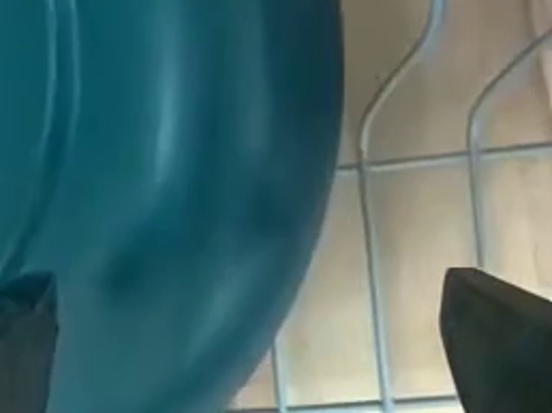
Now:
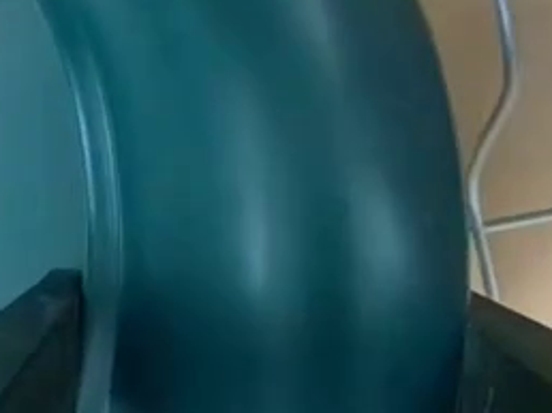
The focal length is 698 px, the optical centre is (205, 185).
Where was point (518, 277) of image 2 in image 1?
[395, 219]
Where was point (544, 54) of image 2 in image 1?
[436, 25]
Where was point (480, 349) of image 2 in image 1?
on the gripper
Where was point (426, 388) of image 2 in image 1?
on the gripper
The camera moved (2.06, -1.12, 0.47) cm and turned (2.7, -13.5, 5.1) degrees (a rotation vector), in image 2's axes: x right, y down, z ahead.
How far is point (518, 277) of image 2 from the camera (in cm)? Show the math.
In image 1: (395, 219)
Lens distortion: small
Without the rotation = (395, 219) rotated by (-2.7, 13.5, -5.1) degrees = (593, 231)
Disparity in x = 593 - 518 = 75 px
Pixels from centre = 593 - 205 = 388 px
Depth = (focal length * move right - pixels from centre * move ahead) / disparity = (698 * 2.06 - 388 * 0.47) / 75 = (1437.88 - 182.36) / 75 = 1255.52 / 75 = 16.7 cm
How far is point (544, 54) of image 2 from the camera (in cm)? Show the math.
In image 1: (436, 25)
Lens distortion: small
Without the rotation = (436, 25) rotated by (-2.7, 13.5, -5.1) degrees = (618, 14)
Disparity in x = 618 - 544 = 74 px
Pixels from centre = 618 - 205 = 413 px
Depth = (focal length * move right - pixels from centre * move ahead) / disparity = (698 * 2.06 - 413 * 0.47) / 74 = (1437.88 - 194.11) / 74 = 1243.77 / 74 = 16.8 cm
